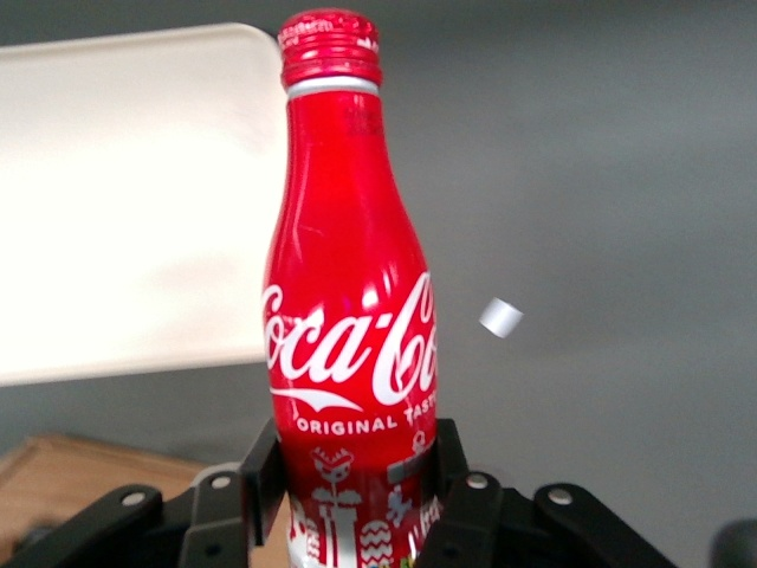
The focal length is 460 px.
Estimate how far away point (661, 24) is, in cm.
34.3
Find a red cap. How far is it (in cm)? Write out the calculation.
Location: (329, 37)
Edge pixels: (281, 49), (379, 46)
Size in pixels = √((379 − 281)² + (49 − 46)²) = 98 px
True size ≈ 2.6 cm
Distance from the camera = focal length × true size ÷ size in pixels = 460 × 2.6 ÷ 98 = 12.2 cm
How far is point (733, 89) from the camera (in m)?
0.36
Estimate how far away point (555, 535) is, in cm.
9.3
